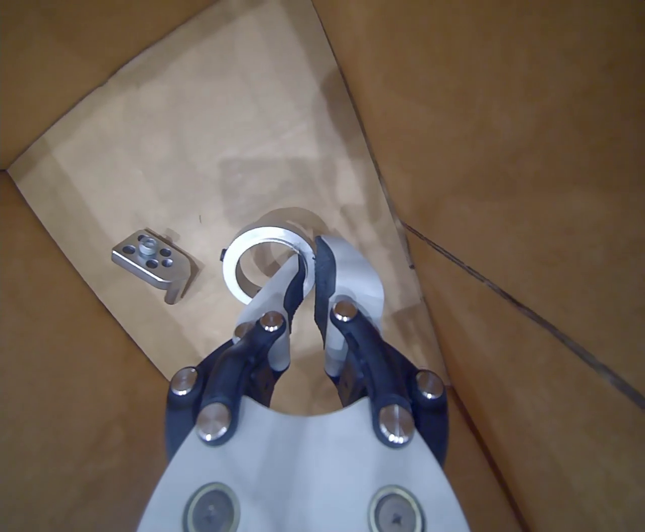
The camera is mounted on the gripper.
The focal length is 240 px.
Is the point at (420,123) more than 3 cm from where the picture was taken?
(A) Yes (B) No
A
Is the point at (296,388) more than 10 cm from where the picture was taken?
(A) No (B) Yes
B
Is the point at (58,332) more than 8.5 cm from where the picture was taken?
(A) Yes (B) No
A
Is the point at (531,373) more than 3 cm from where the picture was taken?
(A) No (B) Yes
B
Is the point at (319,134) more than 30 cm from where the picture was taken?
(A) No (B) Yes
A
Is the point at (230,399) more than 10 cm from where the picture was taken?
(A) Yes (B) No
B
